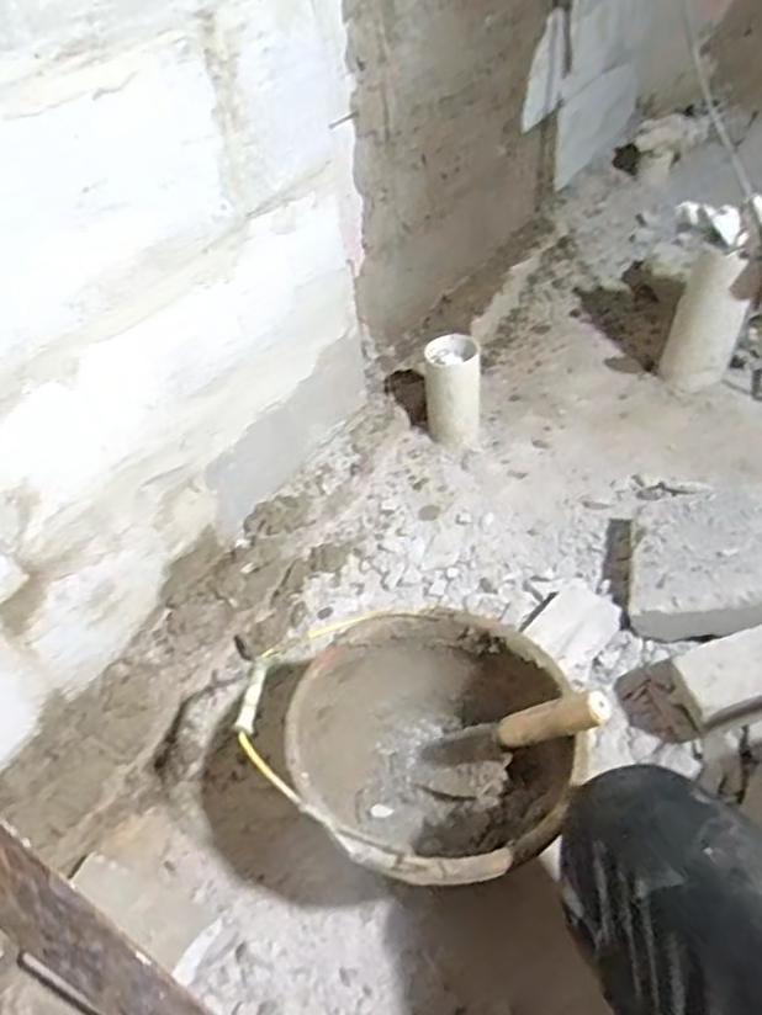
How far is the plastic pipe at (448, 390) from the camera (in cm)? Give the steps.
Endpoints: (450, 334), (454, 448)
Physical size ~ 19.1 cm
Size in pixels = sqrt((454 - 450)**2 + (448 - 334)**2) = 114 px
Focal length ~ 700 px
Depth = focal length * physical size / size in pixels = 700 * 19.1 / 114 = 117.3 cm
